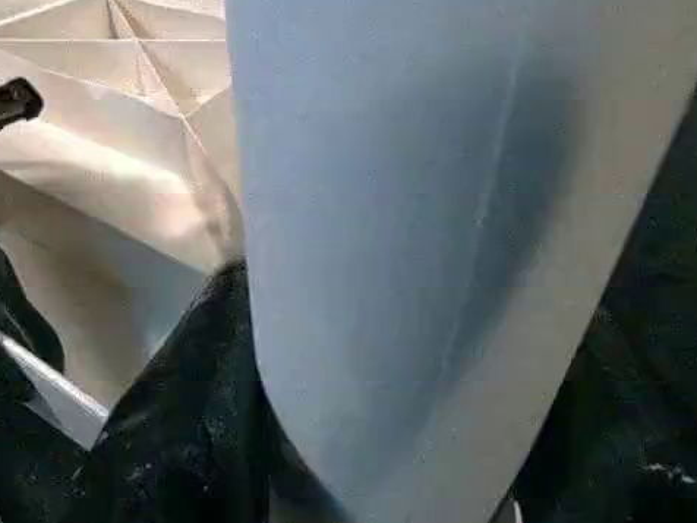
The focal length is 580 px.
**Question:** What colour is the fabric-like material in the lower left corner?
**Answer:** Black or very dark

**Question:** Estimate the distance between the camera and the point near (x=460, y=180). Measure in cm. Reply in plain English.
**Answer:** 4.9 cm.

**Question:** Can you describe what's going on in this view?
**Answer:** A big, smooth, pale panel-like object fills the middle, narrowing toward the bottom, with a soft shadow across it. Dark, fabric-like material lies on both sides of it. At the upper left is a creased beige surface catching some light.

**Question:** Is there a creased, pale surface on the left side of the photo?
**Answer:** Yes, there is.

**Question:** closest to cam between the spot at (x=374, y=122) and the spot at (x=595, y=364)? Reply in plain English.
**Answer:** The spot at (x=374, y=122) is nearer.

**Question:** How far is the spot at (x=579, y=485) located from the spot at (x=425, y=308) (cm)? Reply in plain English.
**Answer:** About 3.4 cm apart.

